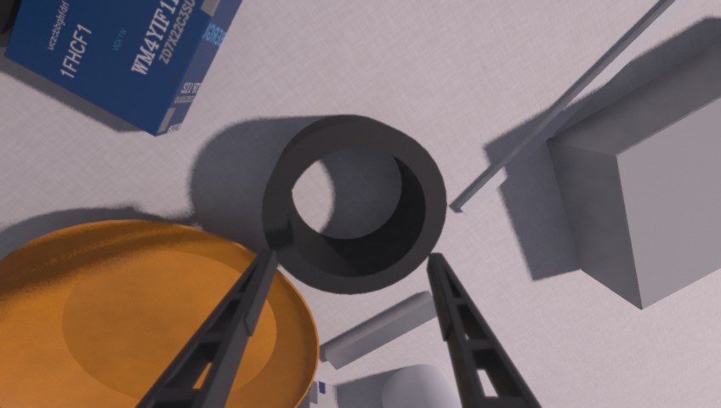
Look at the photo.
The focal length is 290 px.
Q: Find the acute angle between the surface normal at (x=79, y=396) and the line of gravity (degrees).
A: Approx. 33°.
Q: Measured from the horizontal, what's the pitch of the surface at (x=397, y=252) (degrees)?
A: Approx. 90°.
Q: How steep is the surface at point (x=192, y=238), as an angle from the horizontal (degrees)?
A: Approx. 36°.
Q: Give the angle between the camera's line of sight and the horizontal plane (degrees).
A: Approx. 67°.
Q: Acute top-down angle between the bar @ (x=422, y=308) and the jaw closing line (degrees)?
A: Approx. 29°.
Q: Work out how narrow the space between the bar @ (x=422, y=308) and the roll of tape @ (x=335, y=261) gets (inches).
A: Approx. 2.4 inches.
